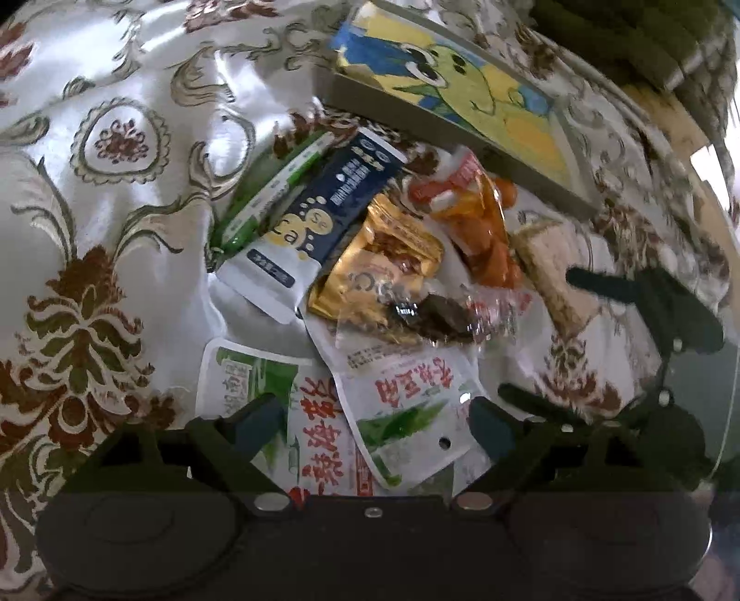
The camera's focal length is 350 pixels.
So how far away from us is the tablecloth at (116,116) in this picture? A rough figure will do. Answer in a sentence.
The estimated depth of the tablecloth at (116,116) from the camera is 14cm.

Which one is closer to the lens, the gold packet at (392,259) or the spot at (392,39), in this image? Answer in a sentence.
The nearer to the camera, of the gold packet at (392,259) and the spot at (392,39), is the gold packet at (392,259).

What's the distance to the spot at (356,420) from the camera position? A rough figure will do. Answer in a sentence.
From the viewpoint of this photo, the spot at (356,420) is 17cm away.

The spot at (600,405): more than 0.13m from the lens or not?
yes

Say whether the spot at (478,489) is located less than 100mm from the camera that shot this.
yes

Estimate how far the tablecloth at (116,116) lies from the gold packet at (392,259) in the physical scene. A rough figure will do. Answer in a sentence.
The segment joining the gold packet at (392,259) and the tablecloth at (116,116) has a length of 20cm.

